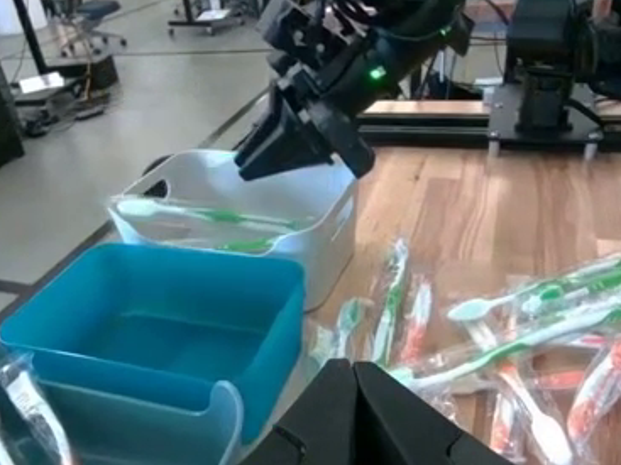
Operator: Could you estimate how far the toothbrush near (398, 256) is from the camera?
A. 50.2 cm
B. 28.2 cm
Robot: A. 50.2 cm
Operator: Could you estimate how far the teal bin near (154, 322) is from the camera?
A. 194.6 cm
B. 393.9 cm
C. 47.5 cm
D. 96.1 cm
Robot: C. 47.5 cm
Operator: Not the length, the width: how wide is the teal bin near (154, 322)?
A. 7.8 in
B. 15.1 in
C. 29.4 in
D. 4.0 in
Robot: A. 7.8 in
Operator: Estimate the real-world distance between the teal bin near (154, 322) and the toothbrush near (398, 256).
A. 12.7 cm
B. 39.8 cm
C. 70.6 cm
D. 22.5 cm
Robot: D. 22.5 cm
